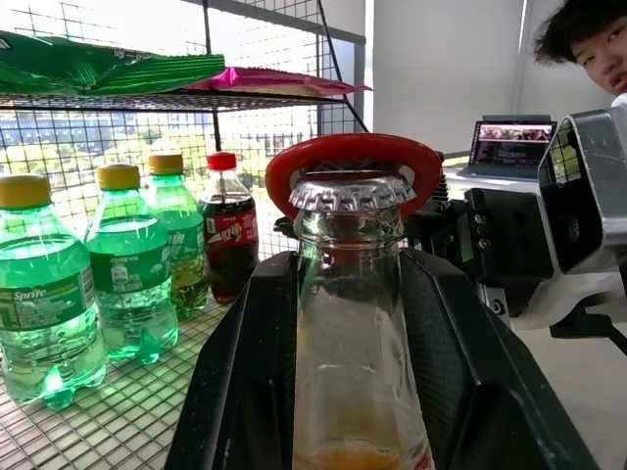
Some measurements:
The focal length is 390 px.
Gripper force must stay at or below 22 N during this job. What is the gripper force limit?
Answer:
22 N
Of the spot @ (353, 157) and the surface at (280, 329), which one is farther from the camera?
Answer:
the spot @ (353, 157)
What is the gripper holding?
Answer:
It is holding a clear glass bottle between its black fingers.
Is the gap between the camera and the small crown cap @ (353, 193) smaller than 20 centimetres?
Answer:
yes
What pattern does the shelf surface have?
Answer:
The shelf has a wire grid pattern.
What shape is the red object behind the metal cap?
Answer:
Rounded, like an oval
The surface at (77, 414) is how far from the camera?
Answer:
25.4 centimetres
